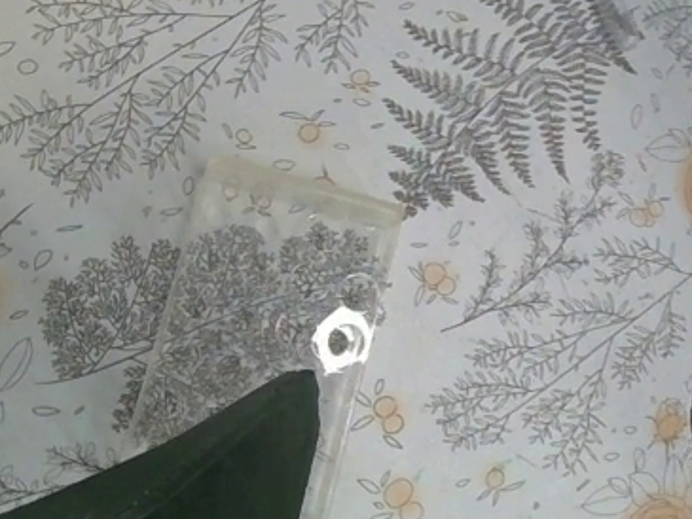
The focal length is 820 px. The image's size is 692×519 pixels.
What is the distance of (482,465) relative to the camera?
35.1 cm

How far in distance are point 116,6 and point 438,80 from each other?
0.133 meters

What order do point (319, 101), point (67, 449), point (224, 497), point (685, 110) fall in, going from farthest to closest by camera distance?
point (685, 110) > point (319, 101) > point (67, 449) > point (224, 497)

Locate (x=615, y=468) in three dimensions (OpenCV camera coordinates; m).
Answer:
(0.124, 0.097, 0.359)

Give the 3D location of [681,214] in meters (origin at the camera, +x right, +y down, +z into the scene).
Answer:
(0.164, -0.022, 0.379)

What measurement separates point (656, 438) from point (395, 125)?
0.620 feet

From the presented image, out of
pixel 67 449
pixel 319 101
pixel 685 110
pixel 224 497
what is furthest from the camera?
pixel 685 110

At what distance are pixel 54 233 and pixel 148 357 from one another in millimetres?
58

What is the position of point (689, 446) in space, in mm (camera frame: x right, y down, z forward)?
(164, 90, 365)

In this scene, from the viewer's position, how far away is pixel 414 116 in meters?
0.365

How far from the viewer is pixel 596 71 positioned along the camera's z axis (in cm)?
38.0

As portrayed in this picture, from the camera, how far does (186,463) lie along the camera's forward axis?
4.08 inches

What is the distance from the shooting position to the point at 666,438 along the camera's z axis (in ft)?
1.194

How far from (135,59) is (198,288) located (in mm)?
95

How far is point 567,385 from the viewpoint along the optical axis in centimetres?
36.0

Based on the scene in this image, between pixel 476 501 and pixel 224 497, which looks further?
pixel 476 501

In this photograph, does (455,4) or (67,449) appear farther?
(455,4)

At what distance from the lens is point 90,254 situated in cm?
34.0

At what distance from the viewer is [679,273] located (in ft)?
1.230

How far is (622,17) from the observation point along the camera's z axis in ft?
1.263

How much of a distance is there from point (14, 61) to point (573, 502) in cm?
29.2

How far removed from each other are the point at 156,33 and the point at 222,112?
4.0cm

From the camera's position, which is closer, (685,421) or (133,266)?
(133,266)
